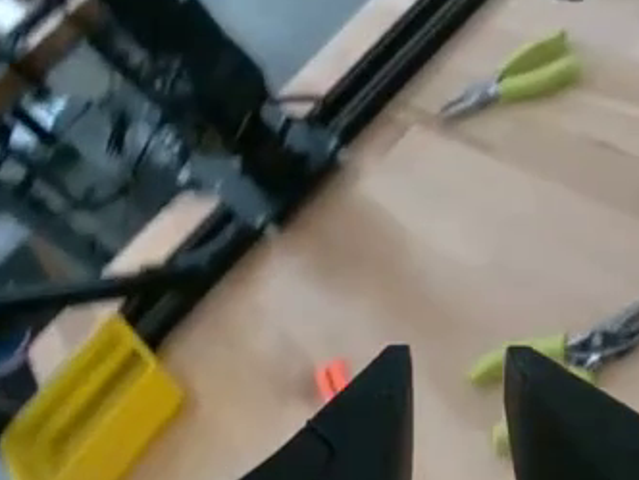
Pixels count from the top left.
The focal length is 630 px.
Give the depth of point (574, 170) relative to the camera. Answer in inches. 19.0 inches
camera to point (258, 41) distance pls
Answer in inches. 118.4 inches
Give me the direct distance from point (543, 76) to point (574, 170). Answer in inches. 4.3 inches
Verify: point (166, 0) has smaller depth from the camera than point (149, 151). yes
Guess how far point (543, 76) is from the lens. Answer in inches. 21.4 inches
How far away from the viewer does point (118, 390) sit? Answer in inches. 24.8 inches
